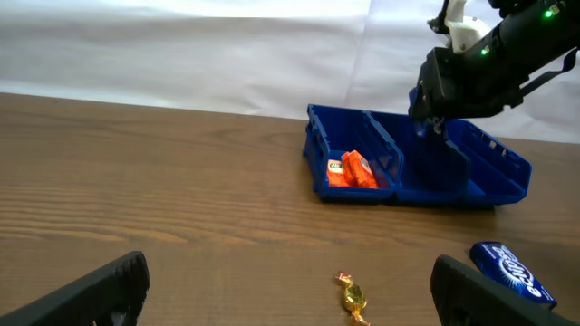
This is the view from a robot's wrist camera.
**Question:** sideways + vertical offset from gripper axis to the loose mint box near [512, 272]
Round it.
**Answer:** Shift 0.23 metres right and 0.16 metres down.

**Question:** how far till the fingertips are even with the loose mint box near [512, 272]
Round it.
**Answer:** About 0.16 metres along the axis.

